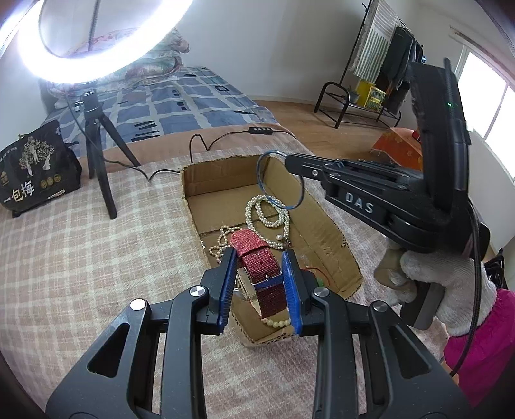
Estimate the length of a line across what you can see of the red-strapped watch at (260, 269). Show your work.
Real size ≈ 1.9 cm
Edges: (248, 275), (277, 263)
Apparent size = sqrt((277 - 248)^2 + (275 - 263)^2) = 31 px
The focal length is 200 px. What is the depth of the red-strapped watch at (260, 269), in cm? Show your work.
Distance = focal length * real size / apparent size = 200 * 1.9 / 31 = 12.3 cm
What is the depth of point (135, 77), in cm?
67.6
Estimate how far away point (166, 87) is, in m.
0.733
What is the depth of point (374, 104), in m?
1.714
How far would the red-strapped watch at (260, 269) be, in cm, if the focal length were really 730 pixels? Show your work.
Distance = focal length * real size / apparent size = 730 * 1.9 / 31 = 44.7 cm
